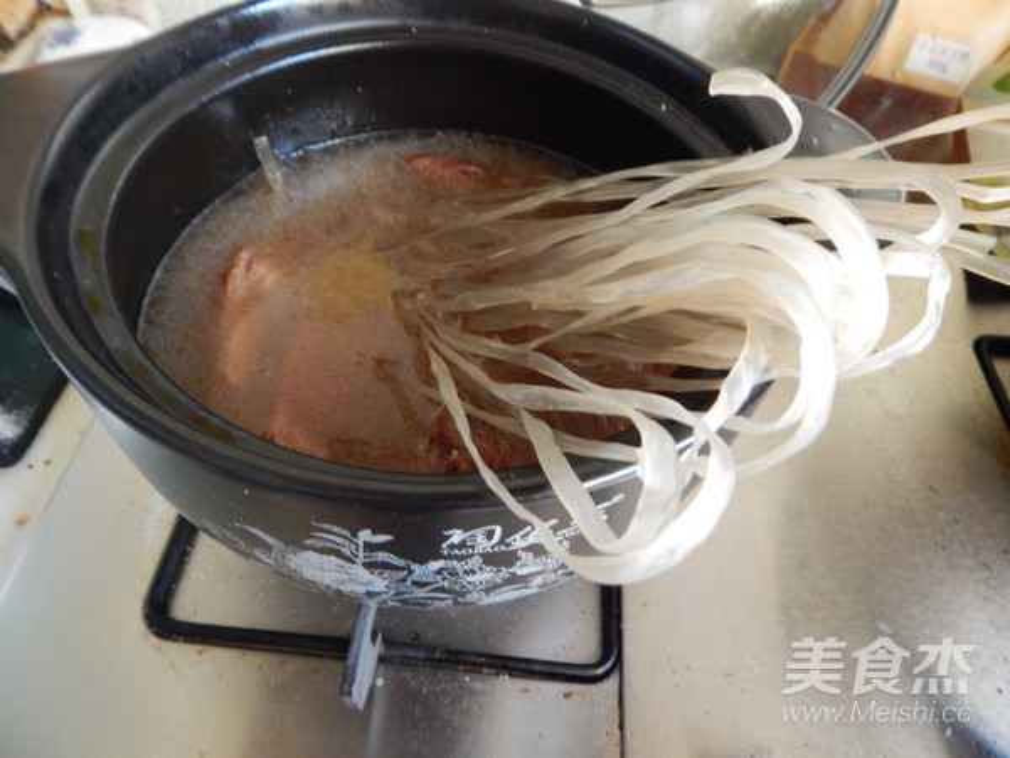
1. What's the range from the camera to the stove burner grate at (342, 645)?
Looks like 506 millimetres.
